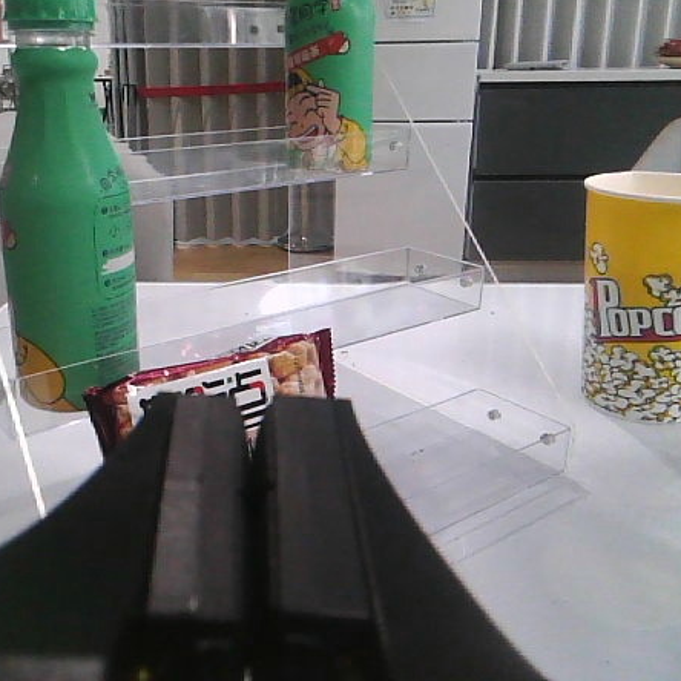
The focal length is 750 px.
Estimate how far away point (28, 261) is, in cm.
36.8
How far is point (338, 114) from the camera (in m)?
0.53
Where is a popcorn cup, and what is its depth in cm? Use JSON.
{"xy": [657, 290], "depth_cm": 54.1}
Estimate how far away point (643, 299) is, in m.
0.55
